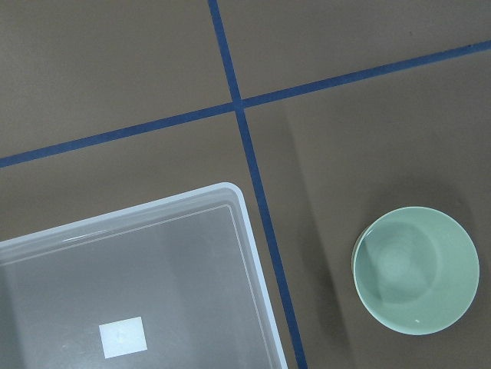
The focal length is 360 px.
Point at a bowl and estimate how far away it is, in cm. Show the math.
Position in the image: (416, 268)
Opposite edges: (388, 213), (445, 328)
Size in the image = sqrt((445 - 388)**2 + (328 - 213)**2) = 128 px
Actual size ~ 12.3 cm
Distance from the camera = focal length * actual size / size in the image = 360 * 12.3 / 128 = 34.6 cm
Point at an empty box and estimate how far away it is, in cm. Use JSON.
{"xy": [153, 260], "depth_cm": 37.3}
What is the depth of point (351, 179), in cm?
38.1
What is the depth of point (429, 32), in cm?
39.0
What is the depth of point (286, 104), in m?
0.385
